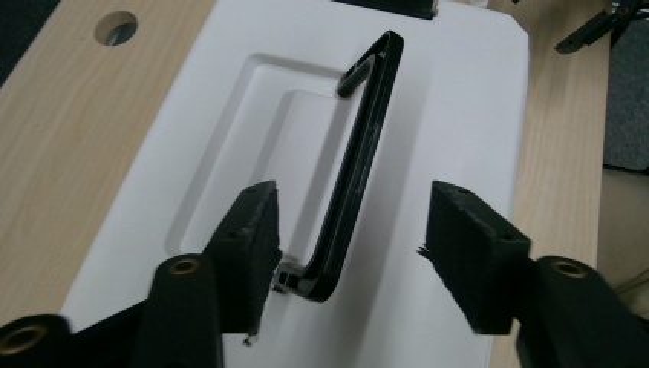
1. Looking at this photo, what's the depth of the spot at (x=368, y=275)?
0.14 m
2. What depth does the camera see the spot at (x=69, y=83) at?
0.36 m
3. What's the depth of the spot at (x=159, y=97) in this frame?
0.35 m
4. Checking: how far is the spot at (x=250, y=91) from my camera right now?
0.18 m
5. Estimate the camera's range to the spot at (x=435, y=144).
0.15 m
